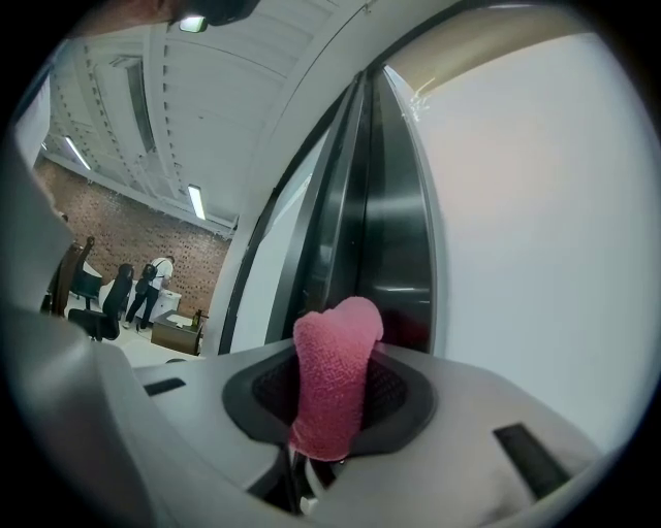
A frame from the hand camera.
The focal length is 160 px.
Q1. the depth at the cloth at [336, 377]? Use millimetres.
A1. approx. 73 mm

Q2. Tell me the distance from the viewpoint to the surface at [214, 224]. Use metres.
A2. approx. 2.78 m

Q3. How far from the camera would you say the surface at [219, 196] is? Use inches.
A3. approx. 86 in

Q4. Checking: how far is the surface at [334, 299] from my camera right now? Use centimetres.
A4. approx. 14 cm

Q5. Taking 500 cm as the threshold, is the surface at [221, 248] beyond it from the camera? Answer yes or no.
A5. no

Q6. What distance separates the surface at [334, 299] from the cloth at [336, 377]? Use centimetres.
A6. approx. 7 cm

